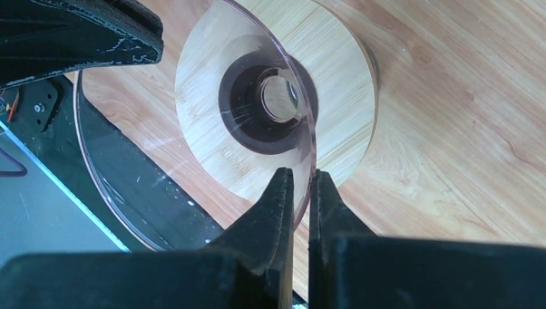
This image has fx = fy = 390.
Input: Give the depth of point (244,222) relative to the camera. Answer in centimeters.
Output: 9.3 cm
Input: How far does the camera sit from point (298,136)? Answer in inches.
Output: 8.2 in
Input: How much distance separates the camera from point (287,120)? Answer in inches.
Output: 8.7 in
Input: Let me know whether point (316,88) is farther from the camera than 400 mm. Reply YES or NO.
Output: NO
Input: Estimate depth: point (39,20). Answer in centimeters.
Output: 13.0 cm
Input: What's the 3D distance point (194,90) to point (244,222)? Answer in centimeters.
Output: 13.5 cm
